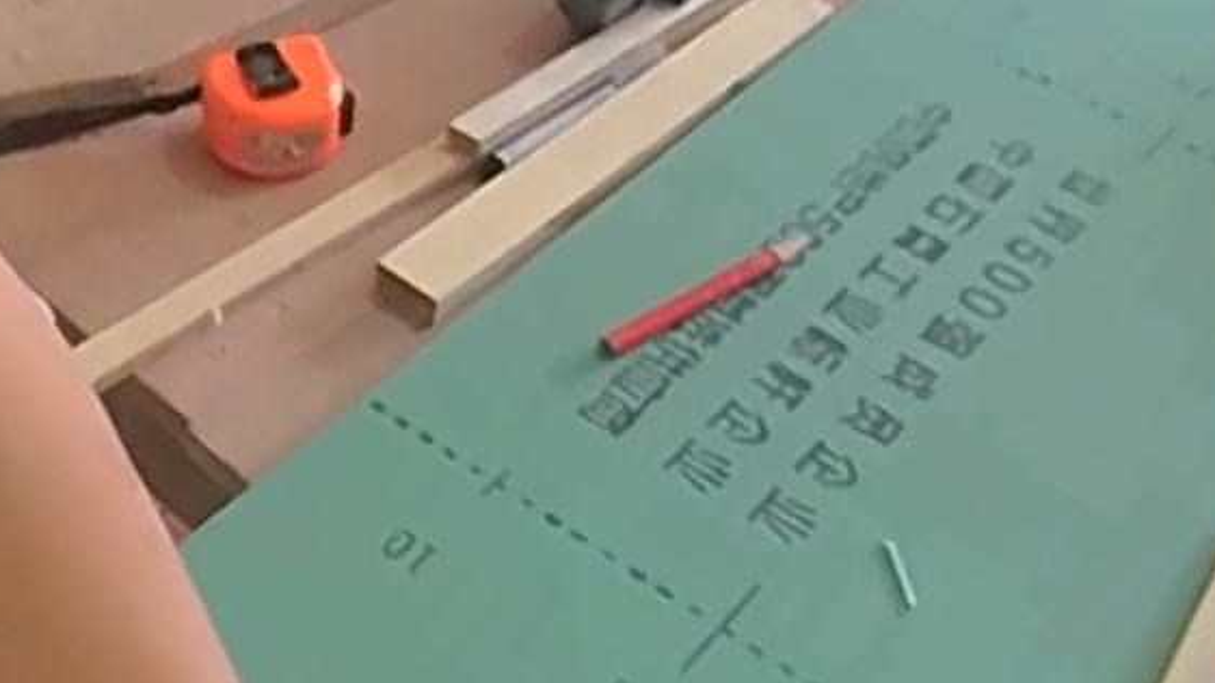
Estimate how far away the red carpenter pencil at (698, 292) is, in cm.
70.8
